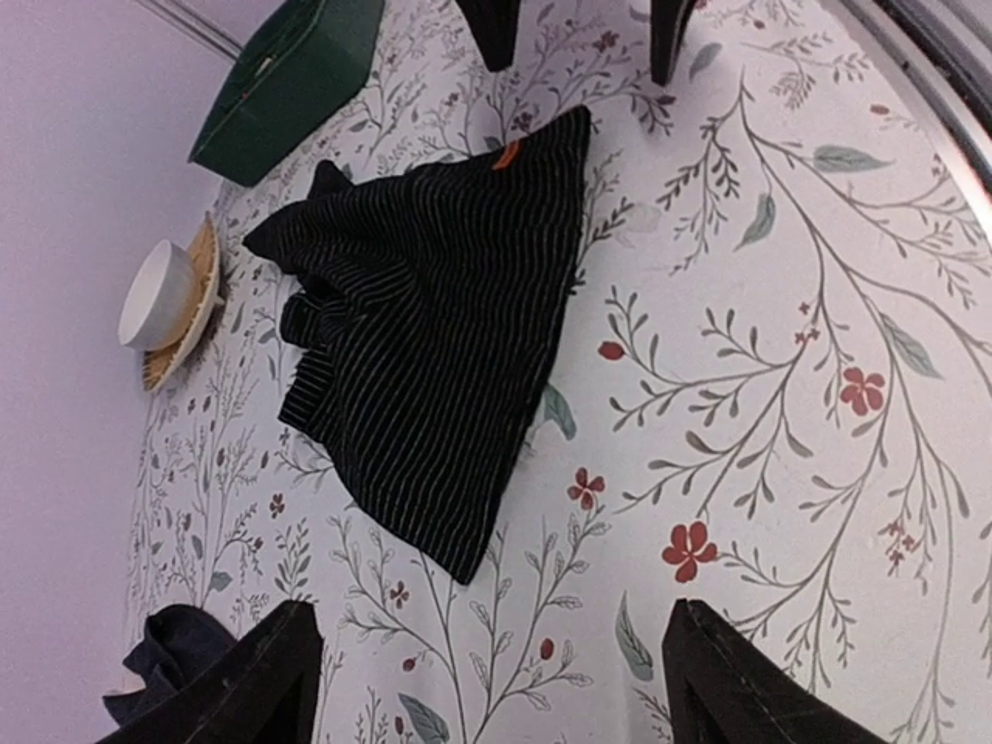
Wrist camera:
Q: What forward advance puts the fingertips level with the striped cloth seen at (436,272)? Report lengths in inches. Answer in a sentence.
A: Moving straight along its axis, the tool tip reaches the level of the striped cloth seen at (436,272) after 8.1 in.
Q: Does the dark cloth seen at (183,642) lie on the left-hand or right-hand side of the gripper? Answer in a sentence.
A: The dark cloth seen at (183,642) is positioned to the gripper's left.
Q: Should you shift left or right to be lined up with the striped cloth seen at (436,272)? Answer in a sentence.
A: Measured against the claw, the striped cloth seen at (436,272) lies left.
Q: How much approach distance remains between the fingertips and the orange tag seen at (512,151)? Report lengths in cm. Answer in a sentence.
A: The axial distance from the jaws to the orange tag seen at (512,151) is 22.8 cm.
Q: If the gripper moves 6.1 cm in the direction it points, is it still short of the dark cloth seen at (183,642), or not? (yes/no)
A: yes
